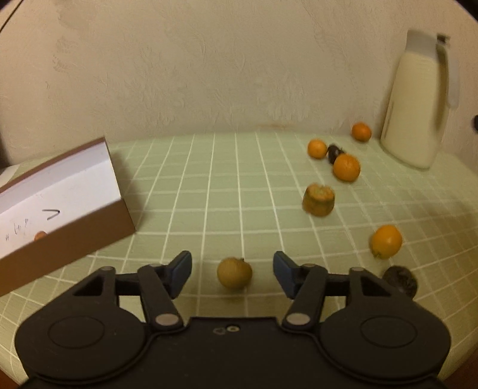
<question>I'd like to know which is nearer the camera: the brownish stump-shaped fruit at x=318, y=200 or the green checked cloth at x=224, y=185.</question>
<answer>brownish stump-shaped fruit</answer>
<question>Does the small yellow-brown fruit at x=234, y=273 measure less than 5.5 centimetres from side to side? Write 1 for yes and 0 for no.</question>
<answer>1</answer>
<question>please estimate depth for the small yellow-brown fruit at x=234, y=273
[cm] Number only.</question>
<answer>15.9</answer>
